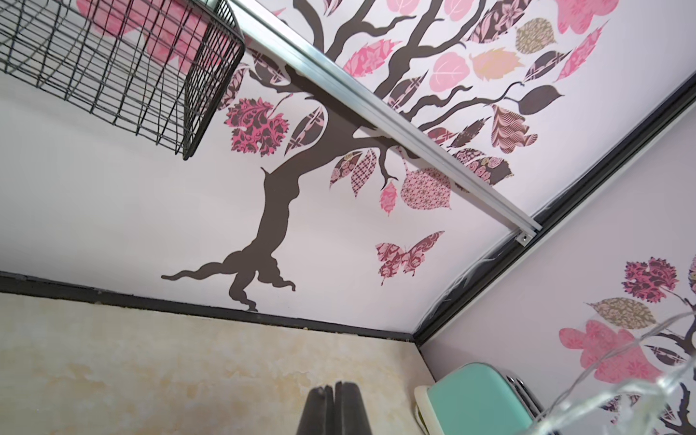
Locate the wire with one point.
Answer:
[612,393]

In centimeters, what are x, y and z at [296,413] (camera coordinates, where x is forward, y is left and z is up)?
(51.8, 8.5, -29.9)

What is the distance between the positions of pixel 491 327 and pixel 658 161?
497 millimetres

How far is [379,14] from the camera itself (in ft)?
1.309

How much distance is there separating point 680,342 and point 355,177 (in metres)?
0.673

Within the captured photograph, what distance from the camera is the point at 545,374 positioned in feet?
2.524

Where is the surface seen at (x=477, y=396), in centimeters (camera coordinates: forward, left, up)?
(65.3, -25.4, -33.2)

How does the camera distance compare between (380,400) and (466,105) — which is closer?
(466,105)

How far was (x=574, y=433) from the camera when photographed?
0.706 m

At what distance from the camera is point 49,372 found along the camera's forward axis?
0.343 metres

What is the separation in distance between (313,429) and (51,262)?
51.7 centimetres

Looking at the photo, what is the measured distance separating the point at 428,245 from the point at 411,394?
0.324 m

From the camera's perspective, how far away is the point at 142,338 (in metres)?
0.438

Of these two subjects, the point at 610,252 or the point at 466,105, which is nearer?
the point at 466,105

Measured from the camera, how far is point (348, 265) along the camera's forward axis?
0.706m

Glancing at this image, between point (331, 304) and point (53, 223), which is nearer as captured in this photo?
point (53, 223)

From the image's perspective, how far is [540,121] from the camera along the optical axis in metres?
0.640

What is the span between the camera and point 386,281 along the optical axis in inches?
31.74
